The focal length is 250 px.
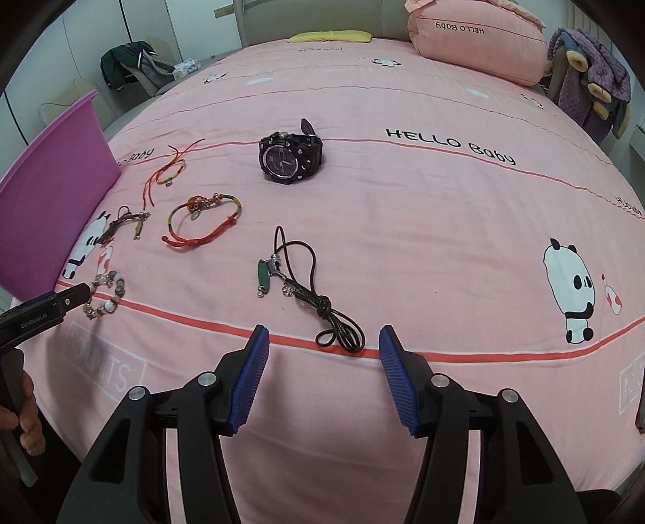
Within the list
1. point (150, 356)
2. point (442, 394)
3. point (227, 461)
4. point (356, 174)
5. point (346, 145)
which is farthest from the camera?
point (346, 145)

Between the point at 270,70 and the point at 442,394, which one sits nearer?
the point at 442,394

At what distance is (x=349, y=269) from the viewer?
6.73 inches

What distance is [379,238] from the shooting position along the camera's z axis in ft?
0.604

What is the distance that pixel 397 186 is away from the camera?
0.217 metres

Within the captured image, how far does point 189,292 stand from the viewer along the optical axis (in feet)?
0.563

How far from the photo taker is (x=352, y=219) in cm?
19.7

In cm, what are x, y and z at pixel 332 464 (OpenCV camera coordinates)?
(0.4, 10.3, 10.6)

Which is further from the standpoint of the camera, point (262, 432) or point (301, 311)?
point (301, 311)

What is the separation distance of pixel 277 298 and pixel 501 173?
0.297 m

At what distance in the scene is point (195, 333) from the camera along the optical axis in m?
0.154

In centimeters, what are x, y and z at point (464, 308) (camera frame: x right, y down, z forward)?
(9.5, 2.3, 14.8)

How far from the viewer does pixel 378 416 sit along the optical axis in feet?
0.393

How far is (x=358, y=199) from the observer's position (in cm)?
21.0

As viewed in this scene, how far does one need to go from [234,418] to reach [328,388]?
0.076m

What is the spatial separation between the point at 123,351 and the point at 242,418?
0.161m

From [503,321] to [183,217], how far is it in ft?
0.970
